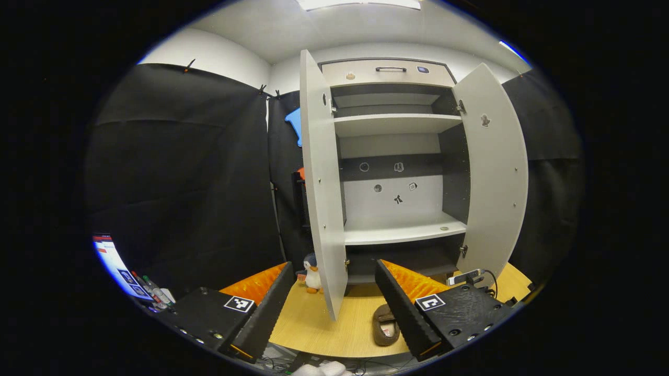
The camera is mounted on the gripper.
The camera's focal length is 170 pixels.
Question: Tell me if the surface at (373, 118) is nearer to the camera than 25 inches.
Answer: Yes

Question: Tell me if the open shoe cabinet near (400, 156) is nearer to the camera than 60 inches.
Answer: Yes

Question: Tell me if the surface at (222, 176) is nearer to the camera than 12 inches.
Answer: No

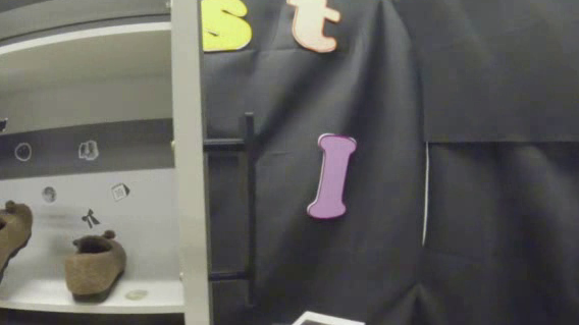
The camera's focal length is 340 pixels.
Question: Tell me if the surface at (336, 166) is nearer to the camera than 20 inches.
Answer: No

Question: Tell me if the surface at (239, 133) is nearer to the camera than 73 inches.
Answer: Yes

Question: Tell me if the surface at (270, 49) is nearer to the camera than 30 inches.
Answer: No

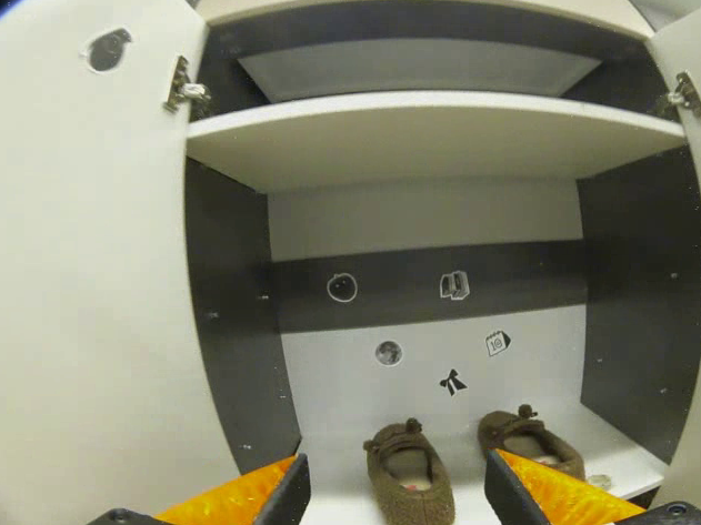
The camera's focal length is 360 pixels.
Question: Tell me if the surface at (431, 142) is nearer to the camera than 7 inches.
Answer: No

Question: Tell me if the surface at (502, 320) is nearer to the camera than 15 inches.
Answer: No

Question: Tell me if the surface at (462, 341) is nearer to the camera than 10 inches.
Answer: No

